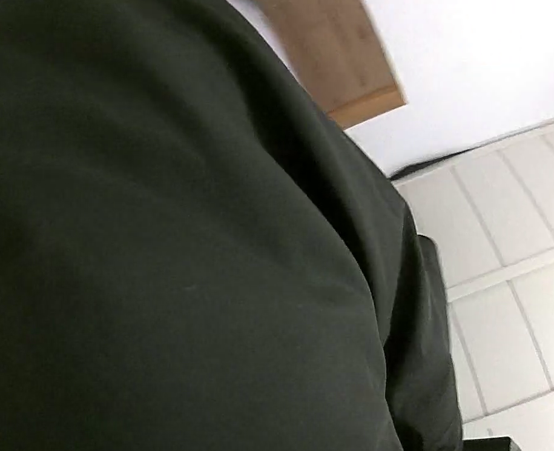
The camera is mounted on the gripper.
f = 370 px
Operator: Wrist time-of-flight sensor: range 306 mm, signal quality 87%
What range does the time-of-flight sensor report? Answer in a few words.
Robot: 306 mm
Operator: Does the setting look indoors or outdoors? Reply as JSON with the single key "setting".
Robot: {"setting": "indoors"}
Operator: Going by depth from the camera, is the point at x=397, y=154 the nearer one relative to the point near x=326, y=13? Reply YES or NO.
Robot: NO
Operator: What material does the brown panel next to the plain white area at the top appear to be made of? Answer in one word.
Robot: Wood
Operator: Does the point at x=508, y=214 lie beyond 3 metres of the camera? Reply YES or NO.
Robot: NO
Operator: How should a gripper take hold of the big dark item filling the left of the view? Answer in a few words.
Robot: Gently pinch a loose fold
